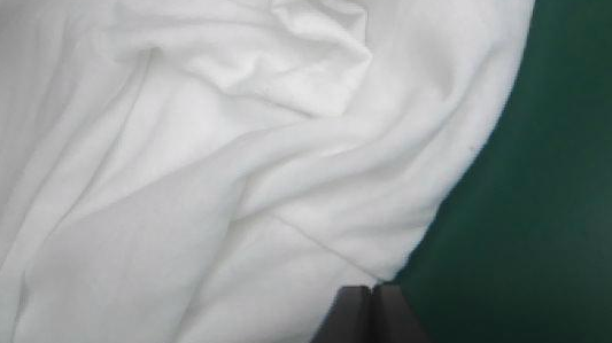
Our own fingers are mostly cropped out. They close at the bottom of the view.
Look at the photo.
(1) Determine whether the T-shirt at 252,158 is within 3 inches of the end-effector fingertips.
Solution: Yes.
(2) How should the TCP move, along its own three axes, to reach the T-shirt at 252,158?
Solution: 1.2 inches left; 1.1 inches up; 1.3 inches forward.
